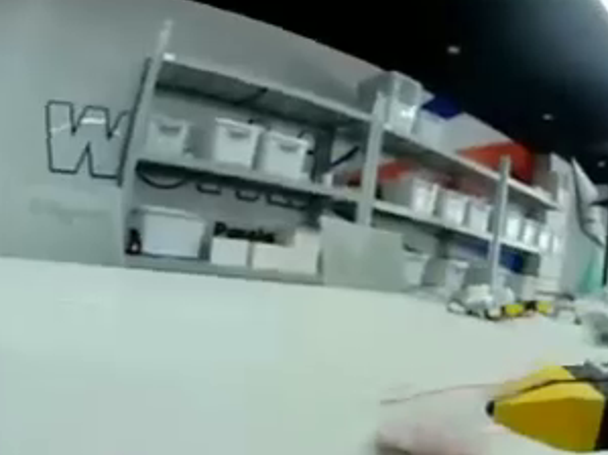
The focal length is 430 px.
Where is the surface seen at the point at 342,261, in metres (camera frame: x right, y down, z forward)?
(0.141, 0.122, 1.576)

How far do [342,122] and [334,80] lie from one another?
656mm

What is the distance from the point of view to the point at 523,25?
2588mm

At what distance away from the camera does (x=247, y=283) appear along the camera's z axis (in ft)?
4.11

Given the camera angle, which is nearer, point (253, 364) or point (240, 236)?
point (253, 364)

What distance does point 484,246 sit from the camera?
12.915 feet

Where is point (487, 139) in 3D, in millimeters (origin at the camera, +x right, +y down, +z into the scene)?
(1937, -1016, 4335)

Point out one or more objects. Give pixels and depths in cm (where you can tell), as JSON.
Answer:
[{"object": "clear resealable bag", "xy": [423, 429]}, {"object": "white table", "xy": [1, 401], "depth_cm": 20.3}]

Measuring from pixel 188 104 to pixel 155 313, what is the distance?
8.123 feet

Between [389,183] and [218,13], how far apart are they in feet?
6.08

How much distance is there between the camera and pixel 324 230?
1.55 metres

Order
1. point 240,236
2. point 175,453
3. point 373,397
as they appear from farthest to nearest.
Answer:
point 240,236 > point 373,397 > point 175,453

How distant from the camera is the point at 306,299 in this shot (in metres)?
1.02

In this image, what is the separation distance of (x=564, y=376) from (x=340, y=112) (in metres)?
2.70

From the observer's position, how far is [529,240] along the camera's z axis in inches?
162.54

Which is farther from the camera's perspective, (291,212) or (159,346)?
(291,212)

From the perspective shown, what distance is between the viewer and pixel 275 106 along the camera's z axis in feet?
9.32

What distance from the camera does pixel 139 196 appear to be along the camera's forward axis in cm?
270.4
